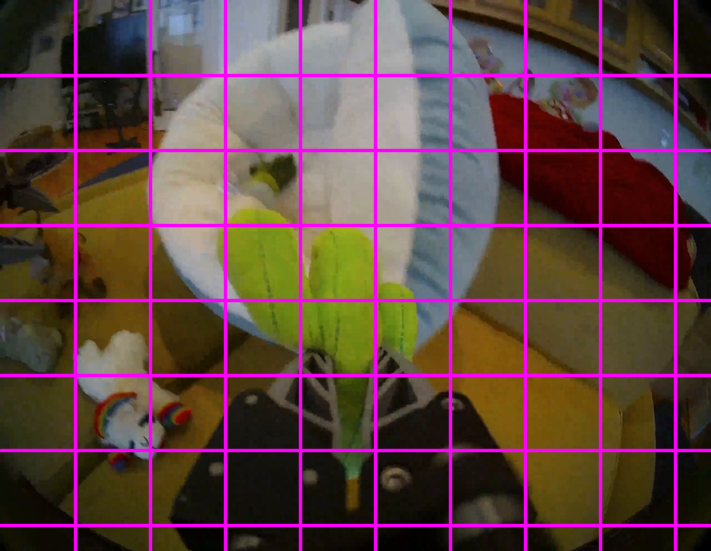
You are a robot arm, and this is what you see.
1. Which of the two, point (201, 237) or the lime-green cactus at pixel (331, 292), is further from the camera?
Point (201, 237)
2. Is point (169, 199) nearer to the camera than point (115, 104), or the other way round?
Point (169, 199)
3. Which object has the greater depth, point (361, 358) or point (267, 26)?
Point (267, 26)
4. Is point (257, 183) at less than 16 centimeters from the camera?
No
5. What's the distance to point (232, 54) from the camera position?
261.0 centimeters
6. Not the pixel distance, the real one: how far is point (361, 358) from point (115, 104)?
443.1 centimeters
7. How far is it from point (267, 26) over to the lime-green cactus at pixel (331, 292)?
390.5 centimeters
